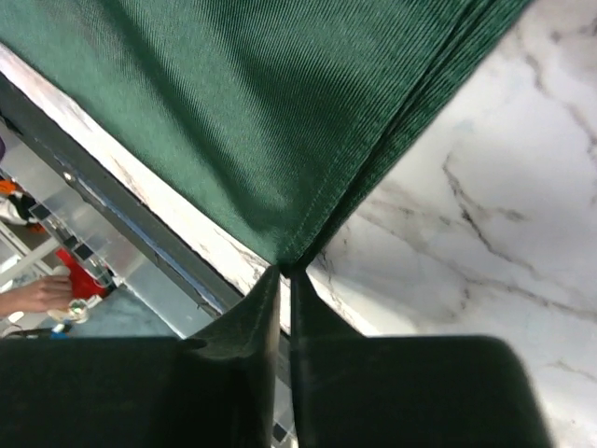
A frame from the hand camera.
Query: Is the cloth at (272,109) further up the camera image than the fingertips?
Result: yes
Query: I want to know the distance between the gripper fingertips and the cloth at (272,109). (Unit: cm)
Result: 7.3 centimetres
